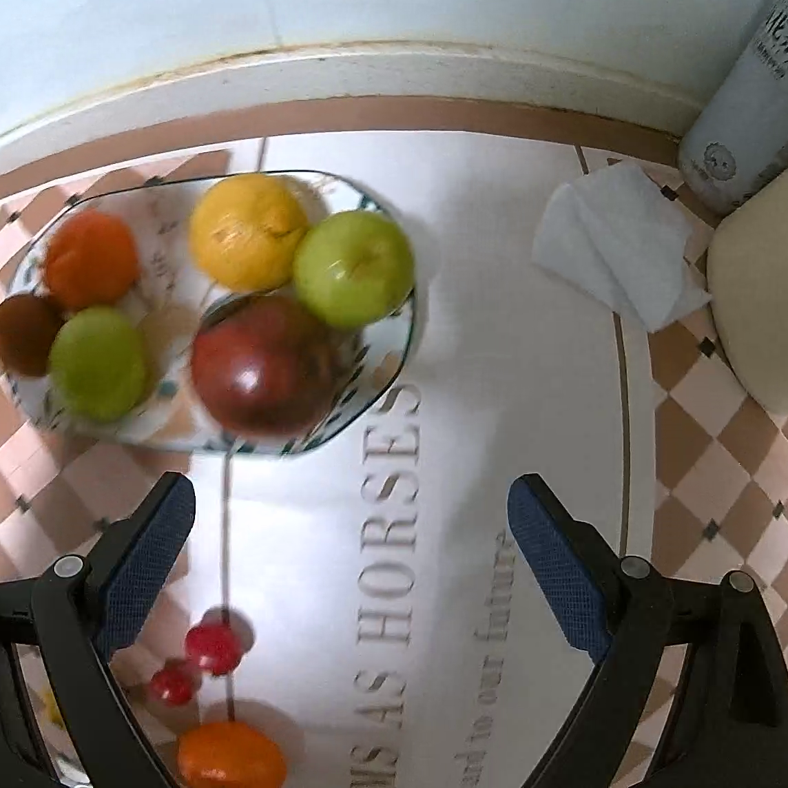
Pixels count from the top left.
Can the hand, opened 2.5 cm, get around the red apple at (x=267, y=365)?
no
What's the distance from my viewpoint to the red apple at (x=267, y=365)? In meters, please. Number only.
0.160
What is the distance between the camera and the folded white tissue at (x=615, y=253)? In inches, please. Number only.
8.5
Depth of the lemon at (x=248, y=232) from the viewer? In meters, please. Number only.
0.182
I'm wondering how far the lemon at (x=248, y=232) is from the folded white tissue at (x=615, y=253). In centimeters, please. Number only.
21.0
